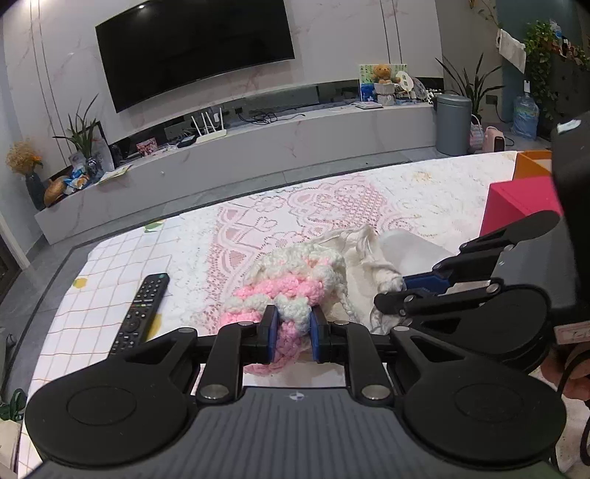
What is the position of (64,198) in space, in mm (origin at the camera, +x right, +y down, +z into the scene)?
(-1658, -362, 1420)

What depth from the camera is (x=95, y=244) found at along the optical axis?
1.39m

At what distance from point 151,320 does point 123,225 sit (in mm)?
1543

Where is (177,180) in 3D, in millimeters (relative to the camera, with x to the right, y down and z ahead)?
(-738, -423, 1554)

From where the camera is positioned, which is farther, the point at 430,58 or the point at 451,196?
the point at 430,58

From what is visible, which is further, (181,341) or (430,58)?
(430,58)

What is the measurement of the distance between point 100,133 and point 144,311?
1.84 meters

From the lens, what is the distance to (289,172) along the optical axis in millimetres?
1610

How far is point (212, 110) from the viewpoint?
1535 millimetres

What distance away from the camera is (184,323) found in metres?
0.29

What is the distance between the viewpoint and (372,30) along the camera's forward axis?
135.4 centimetres

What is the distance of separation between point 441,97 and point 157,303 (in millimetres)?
1827

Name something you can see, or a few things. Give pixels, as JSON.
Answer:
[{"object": "lace-covered worktop", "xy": [332, 199]}]

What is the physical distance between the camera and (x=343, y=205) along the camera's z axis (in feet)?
1.43

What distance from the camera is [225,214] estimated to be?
48.0 cm

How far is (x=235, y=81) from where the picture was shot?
1.47 meters

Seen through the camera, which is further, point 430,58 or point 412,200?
point 430,58

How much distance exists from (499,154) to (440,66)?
1634 millimetres
